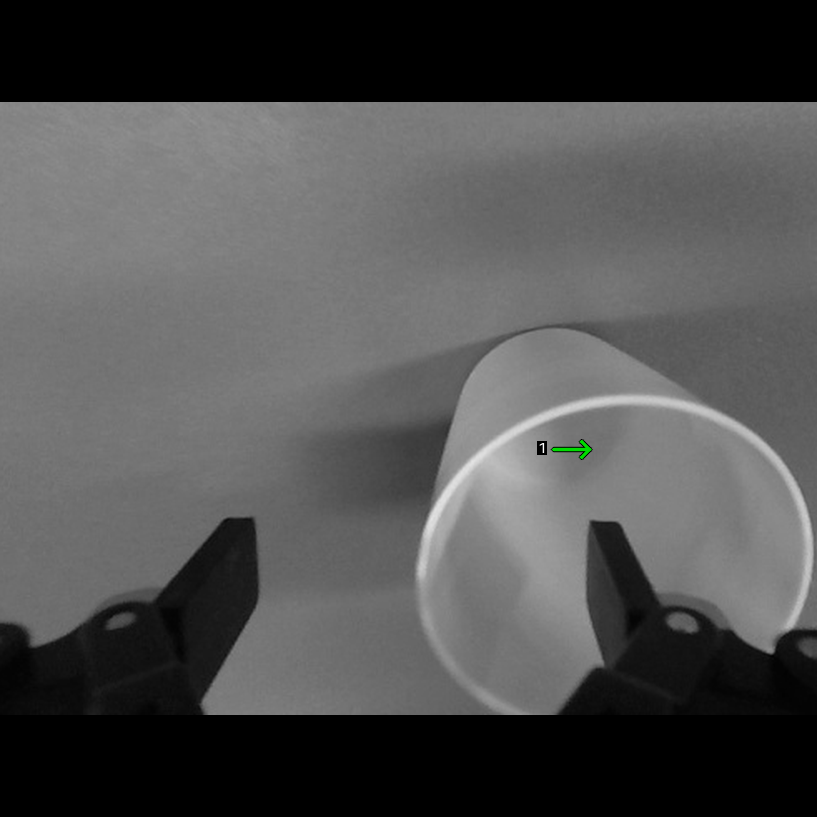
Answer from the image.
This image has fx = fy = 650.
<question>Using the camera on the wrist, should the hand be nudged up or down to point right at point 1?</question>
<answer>I'd say up.</answer>
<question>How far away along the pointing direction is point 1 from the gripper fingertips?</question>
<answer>Close to 43 millimetres.</answer>
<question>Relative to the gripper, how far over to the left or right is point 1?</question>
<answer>Roughly 51 millimetres to the right for point 1.</answer>
